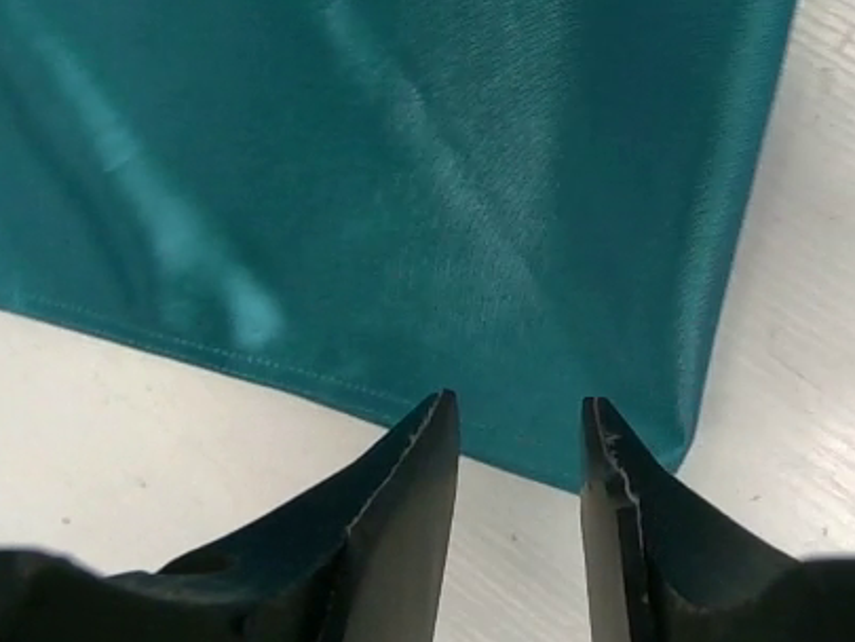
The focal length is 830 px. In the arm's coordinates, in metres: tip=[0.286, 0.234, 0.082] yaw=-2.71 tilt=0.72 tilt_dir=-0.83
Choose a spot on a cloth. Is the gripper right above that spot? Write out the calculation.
Cloth: at (362, 110)
Where the gripper would land: (594, 340)
Error right in the image: about -0.063 m
Error up in the image: about 0.057 m
Image right, in the arm's axes = (cos(yaw), sin(yaw)) = (cos(-2.71), sin(-2.71)) = (-0.908, -0.418)
Image up, in the arm's axes = (-sin(yaw), cos(yaw)) = (0.418, -0.908)
Move = error right * image right + error up * image up = -0.063 * (-0.908, -0.418) + 0.057 * (0.418, -0.908) = (0.081, -0.025) m
Target = tip + move = (0.286, 0.234) + (0.081, -0.025) = (0.367, 0.209) m
Length of the move = sqrt(0.081^2 + (-0.025)^2) = 0.085 m
Lined up (within 0.02 m)? 0.085 >= 0.02, so no
